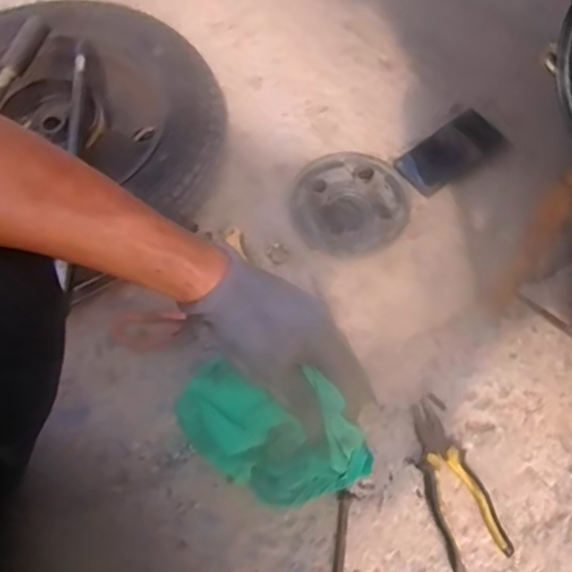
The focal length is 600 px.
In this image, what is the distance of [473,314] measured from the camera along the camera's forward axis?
0.764 metres

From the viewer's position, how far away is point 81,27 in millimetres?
895

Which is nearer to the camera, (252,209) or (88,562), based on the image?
(88,562)

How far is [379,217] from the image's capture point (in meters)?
0.825

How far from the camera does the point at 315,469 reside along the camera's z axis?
0.649 meters

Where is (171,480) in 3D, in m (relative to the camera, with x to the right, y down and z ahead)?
(-0.135, 0.232, 0.708)

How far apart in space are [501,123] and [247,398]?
668 mm

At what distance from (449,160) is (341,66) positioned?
0.238 m

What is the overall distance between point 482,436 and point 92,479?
18.63 inches

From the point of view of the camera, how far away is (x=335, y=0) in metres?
1.047

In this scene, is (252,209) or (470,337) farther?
(252,209)

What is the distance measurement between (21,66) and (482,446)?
74.8 centimetres

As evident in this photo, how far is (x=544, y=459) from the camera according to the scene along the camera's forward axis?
693 millimetres

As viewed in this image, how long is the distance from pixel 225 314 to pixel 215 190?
0.491 m

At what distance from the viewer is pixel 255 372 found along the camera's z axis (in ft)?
1.354

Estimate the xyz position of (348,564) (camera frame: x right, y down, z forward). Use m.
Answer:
(0.070, 0.312, 0.646)

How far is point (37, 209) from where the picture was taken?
359 mm

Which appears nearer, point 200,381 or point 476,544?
point 200,381

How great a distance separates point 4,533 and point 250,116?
0.650 m

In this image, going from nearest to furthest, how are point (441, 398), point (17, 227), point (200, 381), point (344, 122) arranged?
1. point (17, 227)
2. point (200, 381)
3. point (441, 398)
4. point (344, 122)

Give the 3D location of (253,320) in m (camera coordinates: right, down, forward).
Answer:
(-0.021, 0.024, 0.396)

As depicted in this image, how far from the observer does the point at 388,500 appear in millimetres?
677

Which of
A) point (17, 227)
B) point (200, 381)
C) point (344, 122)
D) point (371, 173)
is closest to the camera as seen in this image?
point (17, 227)
